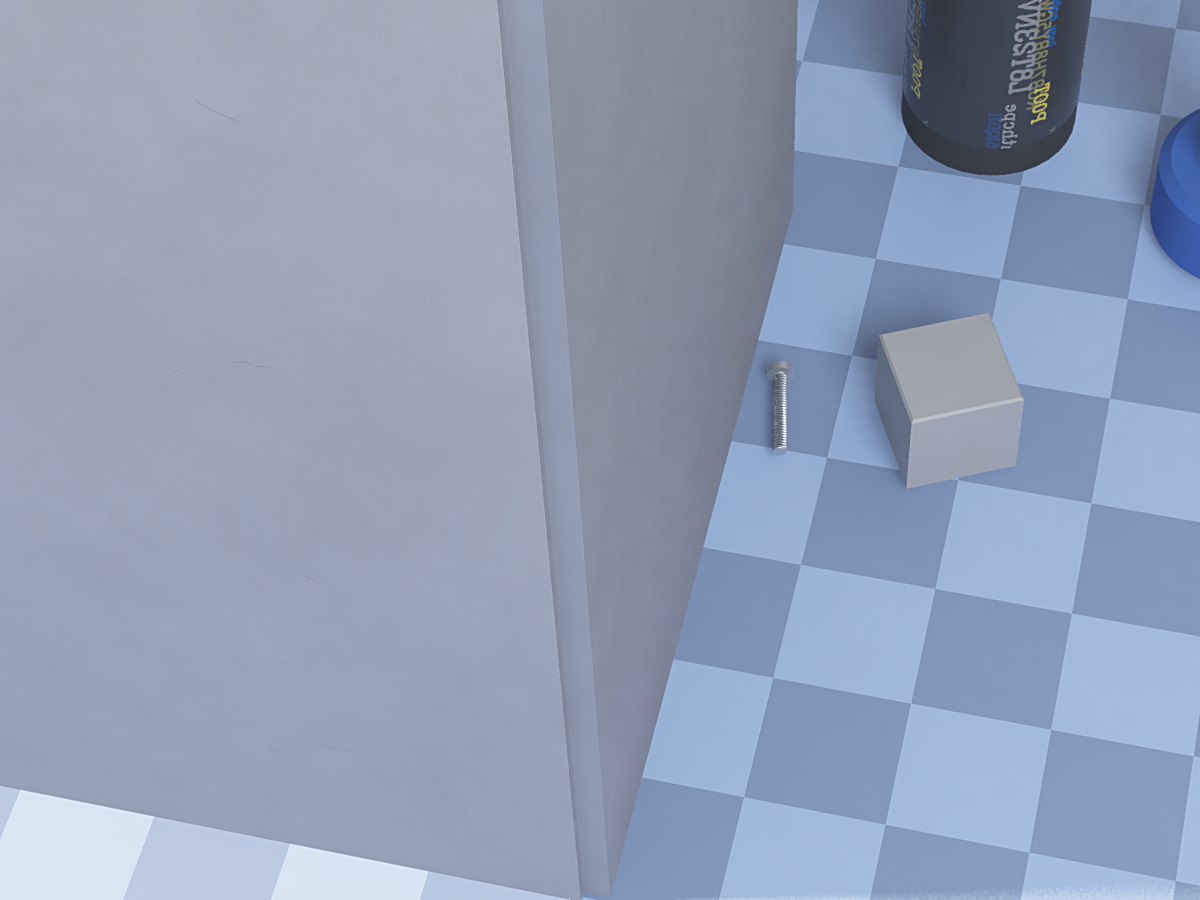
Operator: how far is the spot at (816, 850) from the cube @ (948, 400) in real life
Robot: 16.1 cm
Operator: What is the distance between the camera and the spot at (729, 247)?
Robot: 93.4 cm
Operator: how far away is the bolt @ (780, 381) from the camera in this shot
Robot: 102.7 cm
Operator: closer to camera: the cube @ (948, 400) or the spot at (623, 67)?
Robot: the spot at (623, 67)
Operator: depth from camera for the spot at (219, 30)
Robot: 62.6 cm
